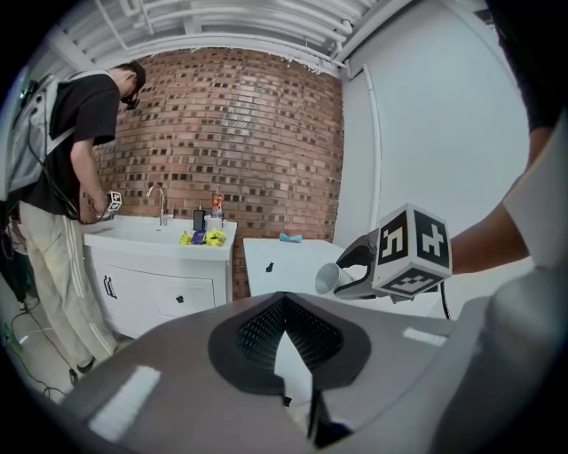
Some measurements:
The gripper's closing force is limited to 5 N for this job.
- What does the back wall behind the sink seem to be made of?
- It seems to be made of brick.
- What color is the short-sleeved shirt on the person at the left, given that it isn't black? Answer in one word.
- Black
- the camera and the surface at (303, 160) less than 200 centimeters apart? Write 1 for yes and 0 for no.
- 1
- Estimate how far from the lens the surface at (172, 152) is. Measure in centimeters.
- 70.3 centimeters
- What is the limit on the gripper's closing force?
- The closing force is limited to 5 N.
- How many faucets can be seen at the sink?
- There is one faucet at the sink.
